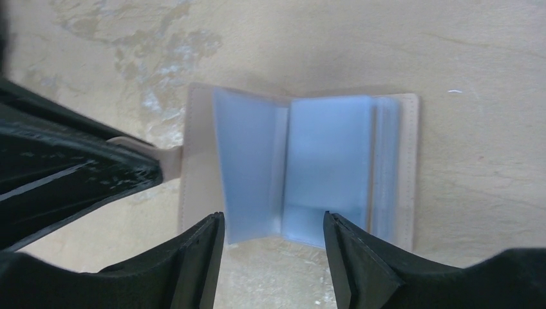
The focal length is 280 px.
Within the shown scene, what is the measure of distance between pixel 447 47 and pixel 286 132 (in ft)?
0.385

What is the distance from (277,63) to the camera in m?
0.219

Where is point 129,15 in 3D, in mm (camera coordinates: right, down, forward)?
(-152, -146, 282)

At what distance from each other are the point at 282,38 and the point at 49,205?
0.183 metres

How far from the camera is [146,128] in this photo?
0.863ft

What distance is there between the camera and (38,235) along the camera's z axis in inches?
4.60

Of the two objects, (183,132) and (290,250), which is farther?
(183,132)

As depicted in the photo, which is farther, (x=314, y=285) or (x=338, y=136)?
(x=314, y=285)

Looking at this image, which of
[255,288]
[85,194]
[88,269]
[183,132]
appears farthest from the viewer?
[88,269]

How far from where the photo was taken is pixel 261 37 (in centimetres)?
22.6

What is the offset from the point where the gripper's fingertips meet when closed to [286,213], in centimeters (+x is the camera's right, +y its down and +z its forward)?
(0.8, 1.2, 4.8)

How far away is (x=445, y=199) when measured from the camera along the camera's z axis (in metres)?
0.172

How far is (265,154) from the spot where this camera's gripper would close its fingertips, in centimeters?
5.1

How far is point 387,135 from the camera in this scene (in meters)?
0.179

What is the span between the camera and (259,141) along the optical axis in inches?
7.34

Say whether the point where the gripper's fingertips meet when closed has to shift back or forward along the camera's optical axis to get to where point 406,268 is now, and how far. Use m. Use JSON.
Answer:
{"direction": "back", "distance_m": 0.078}

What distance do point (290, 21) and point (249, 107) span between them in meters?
0.087

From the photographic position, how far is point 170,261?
3.21 inches

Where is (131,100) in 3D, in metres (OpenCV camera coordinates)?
(-0.144, -0.057, 0.272)

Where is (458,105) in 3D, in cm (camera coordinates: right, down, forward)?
(11.2, -3.3, 17.3)

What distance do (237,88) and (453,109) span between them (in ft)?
0.514

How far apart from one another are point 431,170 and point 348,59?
0.094 meters

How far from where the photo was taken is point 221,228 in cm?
15.0

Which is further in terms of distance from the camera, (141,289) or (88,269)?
(88,269)

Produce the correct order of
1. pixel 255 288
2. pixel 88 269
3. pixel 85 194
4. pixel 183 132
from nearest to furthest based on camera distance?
pixel 85 194, pixel 255 288, pixel 183 132, pixel 88 269

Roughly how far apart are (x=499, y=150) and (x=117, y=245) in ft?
1.043

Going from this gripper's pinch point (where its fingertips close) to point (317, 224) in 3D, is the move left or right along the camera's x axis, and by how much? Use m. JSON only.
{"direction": "right", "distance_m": 0.028}
